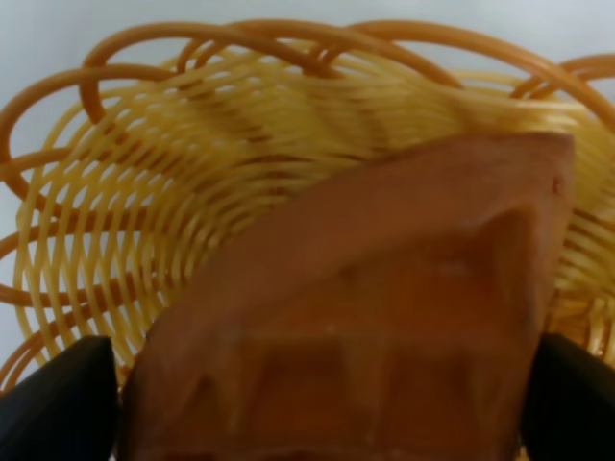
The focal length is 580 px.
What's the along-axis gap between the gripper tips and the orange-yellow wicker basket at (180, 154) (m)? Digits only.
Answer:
0.039
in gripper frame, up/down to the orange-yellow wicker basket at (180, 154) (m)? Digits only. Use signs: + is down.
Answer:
-0.037
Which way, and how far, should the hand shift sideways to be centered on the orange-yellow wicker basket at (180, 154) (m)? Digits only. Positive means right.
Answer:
-0.032
